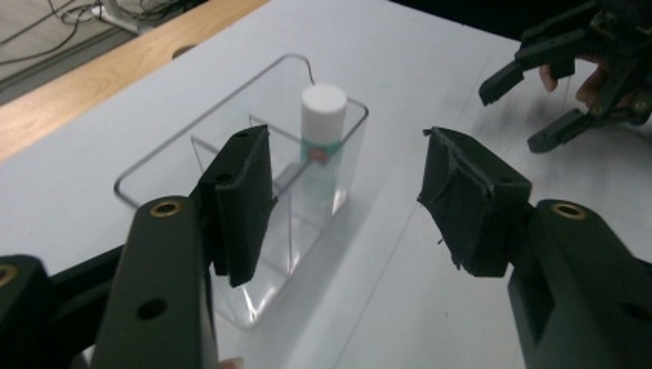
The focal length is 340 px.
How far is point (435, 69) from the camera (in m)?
0.395
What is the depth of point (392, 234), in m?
0.249
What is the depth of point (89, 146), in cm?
28.5
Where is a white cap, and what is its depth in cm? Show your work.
Position in the image: (322, 96)
Endpoints: (324, 85), (324, 143)
Size in the image = 143 − 85 = 58 px
Actual size ≈ 3.4 cm
Distance = focal length × actual size / size in the image = 340 × 3.4 / 58 = 19.9 cm
